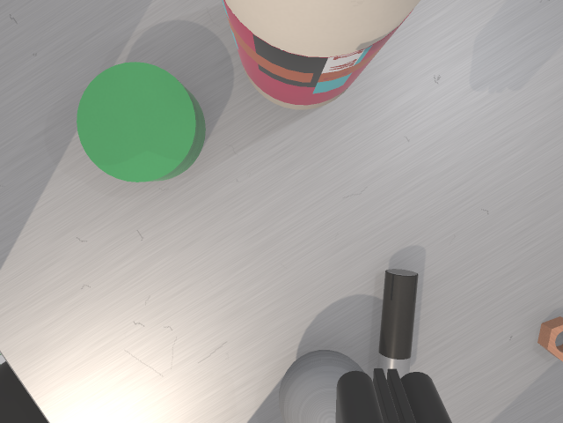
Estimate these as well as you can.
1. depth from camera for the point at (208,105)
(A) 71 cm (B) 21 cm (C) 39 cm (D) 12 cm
(B)
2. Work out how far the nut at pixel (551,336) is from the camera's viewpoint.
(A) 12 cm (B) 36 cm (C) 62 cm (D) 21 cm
(D)
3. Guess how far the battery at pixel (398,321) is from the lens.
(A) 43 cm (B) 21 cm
(B)
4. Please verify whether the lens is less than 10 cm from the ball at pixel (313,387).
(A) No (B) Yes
(A)
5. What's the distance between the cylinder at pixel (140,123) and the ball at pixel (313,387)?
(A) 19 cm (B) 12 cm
(B)
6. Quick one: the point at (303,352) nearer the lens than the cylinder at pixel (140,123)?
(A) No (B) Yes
(A)
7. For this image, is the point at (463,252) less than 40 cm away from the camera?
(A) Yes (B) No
(A)
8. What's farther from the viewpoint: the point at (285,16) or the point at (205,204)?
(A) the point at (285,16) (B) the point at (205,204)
(B)
